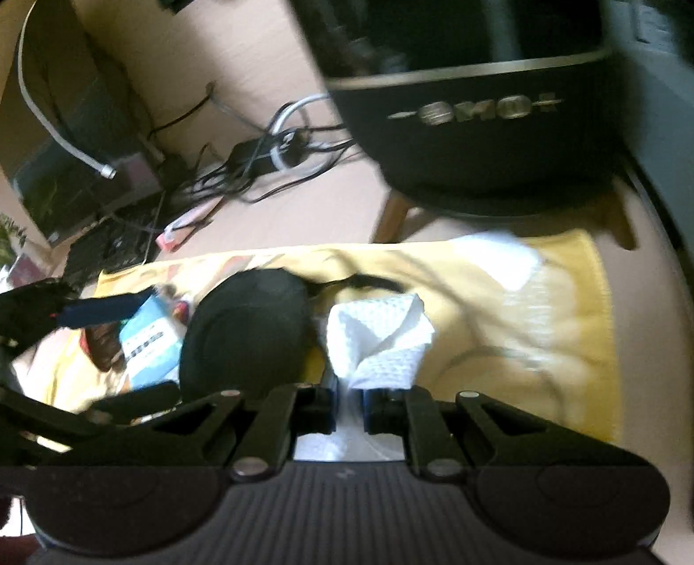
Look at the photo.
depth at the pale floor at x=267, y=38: 0.334m
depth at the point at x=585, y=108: 0.110m
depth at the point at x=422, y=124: 0.139m
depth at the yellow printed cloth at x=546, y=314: 0.175m
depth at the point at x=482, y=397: 0.088m
